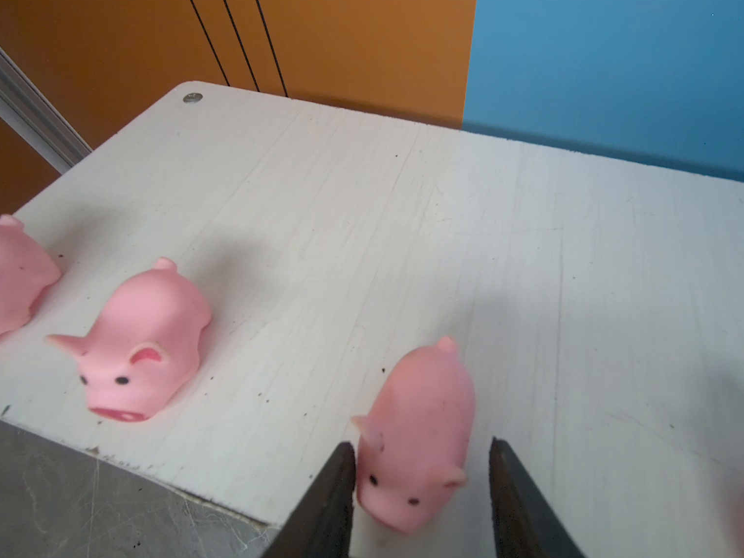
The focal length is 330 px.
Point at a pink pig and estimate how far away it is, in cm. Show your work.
Pixel: (137, 358)
Edges: (108, 299), (174, 392)
Span in the image = sqrt((174 - 108)^2 + (392 - 299)^2) = 114 px
Actual span: about 3.6 cm
Depth = focal length * actual span / span in the image = 330 * 3.6 / 114 = 10.4 cm
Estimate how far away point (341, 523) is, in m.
0.08
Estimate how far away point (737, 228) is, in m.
0.16
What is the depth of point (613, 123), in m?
0.31
